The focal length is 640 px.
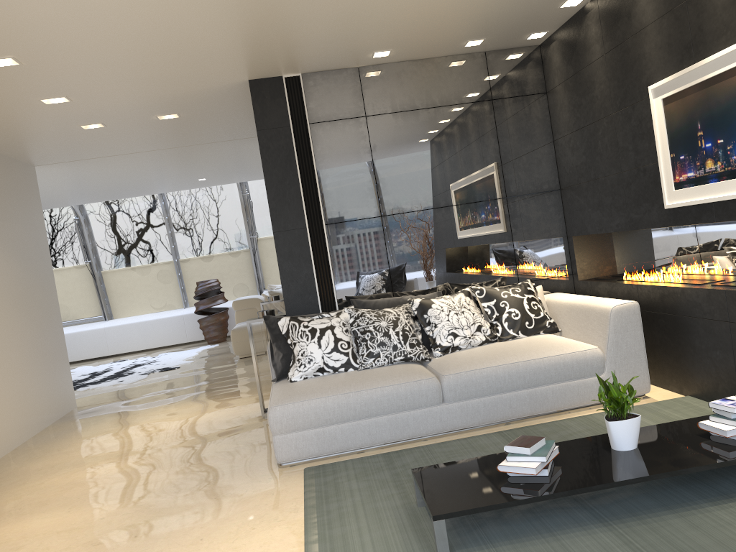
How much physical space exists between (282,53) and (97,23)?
1452mm

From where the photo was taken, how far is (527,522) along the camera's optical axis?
9.28ft

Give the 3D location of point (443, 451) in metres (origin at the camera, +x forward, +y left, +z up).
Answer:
(3.94, -0.46, -1.09)

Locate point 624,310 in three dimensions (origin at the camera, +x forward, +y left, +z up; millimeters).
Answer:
(4379, -1765, -235)

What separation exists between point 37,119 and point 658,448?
5.47 meters

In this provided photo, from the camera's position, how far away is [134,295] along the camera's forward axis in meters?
13.0

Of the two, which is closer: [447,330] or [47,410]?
[447,330]

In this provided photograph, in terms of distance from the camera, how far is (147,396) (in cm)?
761

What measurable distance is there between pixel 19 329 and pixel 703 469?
20.3ft

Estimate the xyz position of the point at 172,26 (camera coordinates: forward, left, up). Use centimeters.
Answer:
(404, 124, 158)

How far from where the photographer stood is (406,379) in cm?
426

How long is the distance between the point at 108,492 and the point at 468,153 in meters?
3.90

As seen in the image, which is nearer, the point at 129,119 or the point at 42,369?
the point at 129,119

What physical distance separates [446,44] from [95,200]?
7.87m

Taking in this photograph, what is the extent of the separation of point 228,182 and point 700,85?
8.93 meters

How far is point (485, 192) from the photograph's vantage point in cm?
568

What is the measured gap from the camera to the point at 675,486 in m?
2.95

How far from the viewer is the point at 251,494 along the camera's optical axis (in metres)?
3.75

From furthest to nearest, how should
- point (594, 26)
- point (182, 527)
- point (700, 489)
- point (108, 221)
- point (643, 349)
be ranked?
point (108, 221) > point (594, 26) > point (643, 349) > point (182, 527) > point (700, 489)

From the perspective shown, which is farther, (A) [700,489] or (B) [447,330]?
(B) [447,330]

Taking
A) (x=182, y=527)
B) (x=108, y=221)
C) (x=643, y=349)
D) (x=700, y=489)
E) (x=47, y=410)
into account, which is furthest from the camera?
(x=108, y=221)

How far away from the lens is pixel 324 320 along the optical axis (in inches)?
190

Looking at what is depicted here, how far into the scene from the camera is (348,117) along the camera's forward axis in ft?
18.1
